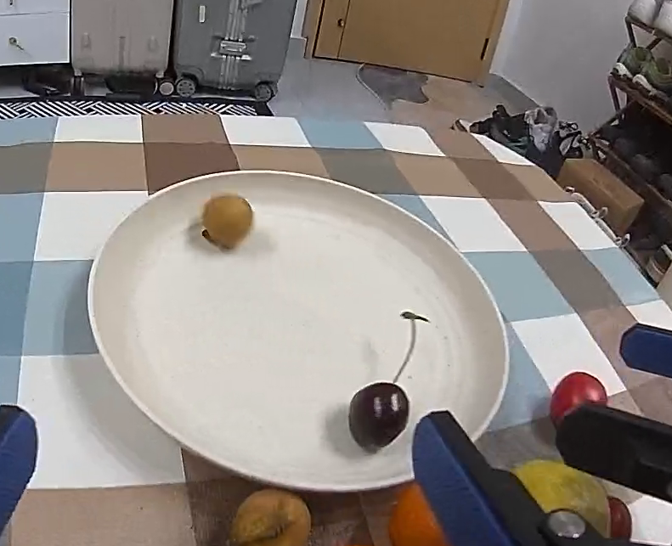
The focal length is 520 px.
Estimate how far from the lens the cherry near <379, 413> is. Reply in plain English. The cherry near <379, 413> is at a depth of 9.3 in.
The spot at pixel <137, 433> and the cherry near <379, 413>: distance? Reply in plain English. The real-world distance between the spot at pixel <137, 433> and the cherry near <379, 413> is approximately 4.5 in.
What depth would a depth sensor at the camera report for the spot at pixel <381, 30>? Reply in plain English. The camera sees the spot at pixel <381, 30> at a depth of 92.6 in.
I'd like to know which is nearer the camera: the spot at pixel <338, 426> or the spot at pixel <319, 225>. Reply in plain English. Looking at the spot at pixel <338, 426> and the spot at pixel <319, 225>, the camera sits closer to the spot at pixel <338, 426>.
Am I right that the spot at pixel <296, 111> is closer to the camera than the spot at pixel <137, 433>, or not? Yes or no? no
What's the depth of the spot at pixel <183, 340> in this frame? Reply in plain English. Looking through the camera, the spot at pixel <183, 340> is about 10.5 in away.
